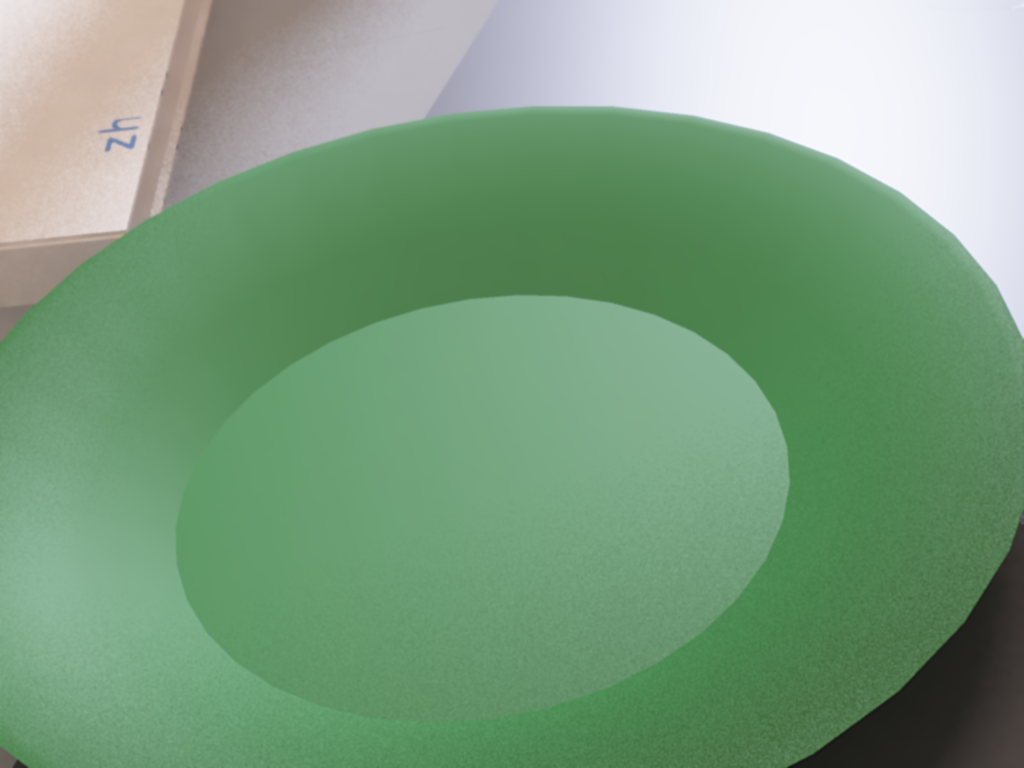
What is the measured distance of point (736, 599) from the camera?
35.0cm

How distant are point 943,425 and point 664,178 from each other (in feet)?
0.278

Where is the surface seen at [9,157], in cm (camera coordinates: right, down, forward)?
(-10.0, -4.5, 45.8)

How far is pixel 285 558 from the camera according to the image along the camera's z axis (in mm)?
371

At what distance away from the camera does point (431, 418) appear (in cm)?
39.3

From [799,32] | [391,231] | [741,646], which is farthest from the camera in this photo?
[799,32]

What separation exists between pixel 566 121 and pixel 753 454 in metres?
0.088

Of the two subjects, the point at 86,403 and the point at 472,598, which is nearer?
the point at 472,598

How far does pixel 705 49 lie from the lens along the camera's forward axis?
0.477 m

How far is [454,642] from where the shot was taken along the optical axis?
1.153 ft

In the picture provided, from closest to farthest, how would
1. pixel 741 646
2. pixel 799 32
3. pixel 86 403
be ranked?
1. pixel 741 646
2. pixel 86 403
3. pixel 799 32

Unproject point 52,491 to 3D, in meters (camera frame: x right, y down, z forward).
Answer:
(-0.076, 0.018, 0.379)

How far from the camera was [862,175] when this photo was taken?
0.403m

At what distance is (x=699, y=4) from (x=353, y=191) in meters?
0.104

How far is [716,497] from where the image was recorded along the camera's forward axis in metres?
0.368

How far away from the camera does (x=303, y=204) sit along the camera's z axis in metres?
0.427

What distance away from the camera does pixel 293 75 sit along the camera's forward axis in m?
0.495

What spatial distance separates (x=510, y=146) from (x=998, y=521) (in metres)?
0.136

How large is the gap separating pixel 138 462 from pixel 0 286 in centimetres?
7.0

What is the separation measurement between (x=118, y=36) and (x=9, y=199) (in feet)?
0.192

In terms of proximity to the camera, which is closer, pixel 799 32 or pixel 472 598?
pixel 472 598

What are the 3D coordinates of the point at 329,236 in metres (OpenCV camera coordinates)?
(-0.034, -0.027, 0.424)
